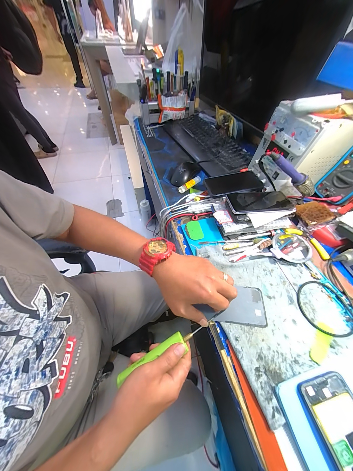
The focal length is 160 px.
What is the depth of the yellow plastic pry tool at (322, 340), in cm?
26.5
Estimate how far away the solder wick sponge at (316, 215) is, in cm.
40.3
